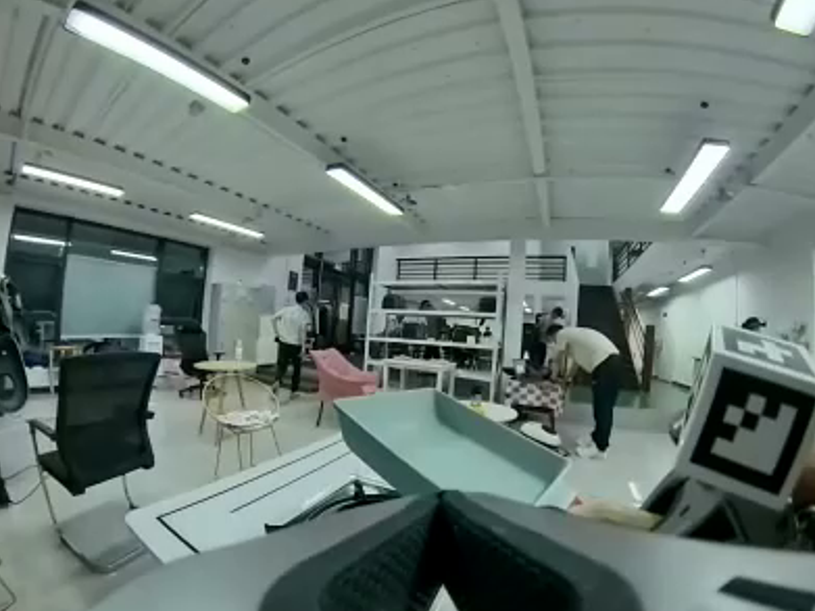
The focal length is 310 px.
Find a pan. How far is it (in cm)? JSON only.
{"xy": [445, 436], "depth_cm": 36.9}
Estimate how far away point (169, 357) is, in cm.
424.7
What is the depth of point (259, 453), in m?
2.375
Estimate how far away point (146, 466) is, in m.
1.169
